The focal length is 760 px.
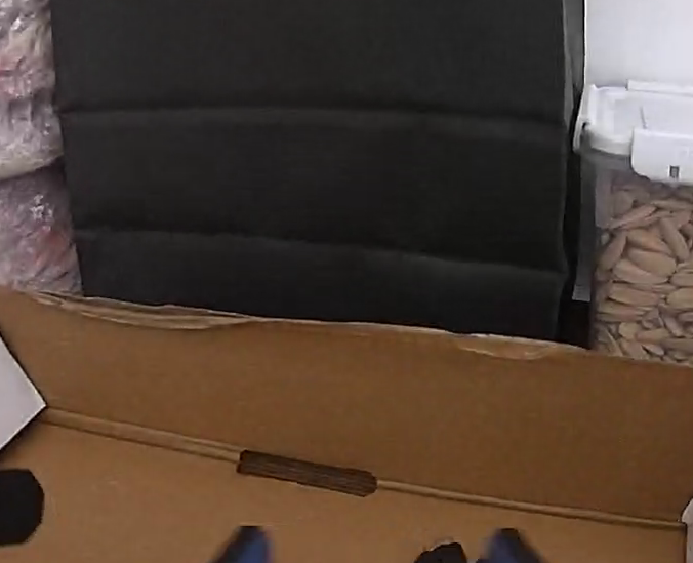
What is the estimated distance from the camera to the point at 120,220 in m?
0.386

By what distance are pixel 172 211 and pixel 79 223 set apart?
6.1 centimetres

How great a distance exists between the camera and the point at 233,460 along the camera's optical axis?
0.305m

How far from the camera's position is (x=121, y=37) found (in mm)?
344

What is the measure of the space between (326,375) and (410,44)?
0.134 metres

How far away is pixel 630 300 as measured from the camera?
0.309 metres

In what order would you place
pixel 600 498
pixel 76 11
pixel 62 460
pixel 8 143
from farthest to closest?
pixel 8 143 > pixel 76 11 > pixel 62 460 > pixel 600 498

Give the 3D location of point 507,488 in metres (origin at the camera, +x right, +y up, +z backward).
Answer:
(0.059, -0.075, -0.267)

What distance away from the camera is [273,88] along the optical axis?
328mm

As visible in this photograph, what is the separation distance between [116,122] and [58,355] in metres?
0.120

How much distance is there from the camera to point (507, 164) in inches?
11.71

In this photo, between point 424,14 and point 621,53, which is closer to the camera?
point 424,14

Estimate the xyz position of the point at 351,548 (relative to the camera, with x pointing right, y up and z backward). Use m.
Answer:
(0.001, -0.094, -0.258)

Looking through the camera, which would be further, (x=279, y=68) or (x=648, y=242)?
(x=279, y=68)

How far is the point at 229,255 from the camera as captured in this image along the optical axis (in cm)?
36.9

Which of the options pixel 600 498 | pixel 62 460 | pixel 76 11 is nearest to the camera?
pixel 600 498

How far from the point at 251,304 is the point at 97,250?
94mm

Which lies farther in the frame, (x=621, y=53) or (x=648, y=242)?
(x=621, y=53)

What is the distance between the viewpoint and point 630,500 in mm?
251

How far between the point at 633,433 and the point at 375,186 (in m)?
0.152

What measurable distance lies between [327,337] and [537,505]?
0.099m

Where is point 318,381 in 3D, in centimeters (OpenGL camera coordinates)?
(-1.0, -3.6, -27.5)

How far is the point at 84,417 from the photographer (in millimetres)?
330
